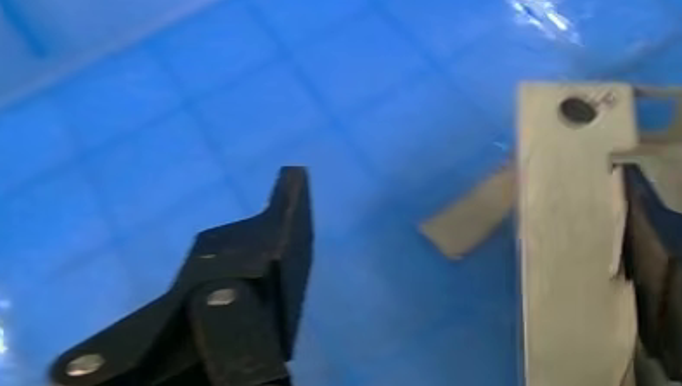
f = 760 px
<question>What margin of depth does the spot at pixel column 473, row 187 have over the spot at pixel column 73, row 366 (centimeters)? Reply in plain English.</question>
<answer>Around 13.0 centimetres deeper.</answer>
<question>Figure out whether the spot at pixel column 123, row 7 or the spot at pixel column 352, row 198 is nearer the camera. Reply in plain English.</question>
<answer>The spot at pixel column 352, row 198 is nearer.</answer>
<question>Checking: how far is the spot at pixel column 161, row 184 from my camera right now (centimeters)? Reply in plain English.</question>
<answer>26.7 centimetres from the camera.</answer>
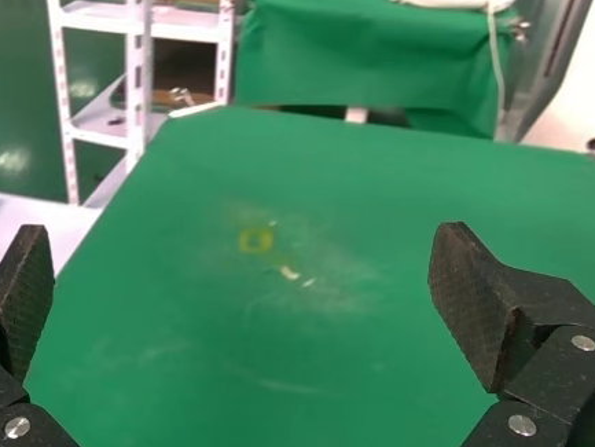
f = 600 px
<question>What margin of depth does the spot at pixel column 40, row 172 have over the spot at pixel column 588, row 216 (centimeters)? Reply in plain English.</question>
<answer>Around 131.9 centimetres deeper.</answer>
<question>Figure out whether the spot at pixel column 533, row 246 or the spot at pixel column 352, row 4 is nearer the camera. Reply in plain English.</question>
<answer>The spot at pixel column 533, row 246 is nearer.</answer>
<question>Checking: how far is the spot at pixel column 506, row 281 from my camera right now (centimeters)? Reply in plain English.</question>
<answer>13.5 centimetres from the camera.</answer>
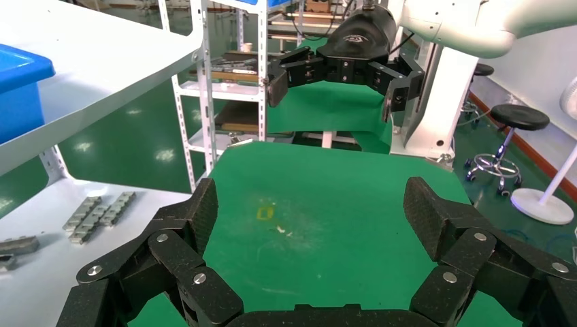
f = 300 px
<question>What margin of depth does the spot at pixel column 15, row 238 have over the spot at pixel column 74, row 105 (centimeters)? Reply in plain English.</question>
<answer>Around 27.3 centimetres deeper.</answer>
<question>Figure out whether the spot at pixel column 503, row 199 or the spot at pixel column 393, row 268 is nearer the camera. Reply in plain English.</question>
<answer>The spot at pixel column 393, row 268 is nearer.</answer>
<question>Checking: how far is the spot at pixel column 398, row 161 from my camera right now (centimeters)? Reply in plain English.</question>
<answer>77.5 centimetres from the camera.</answer>
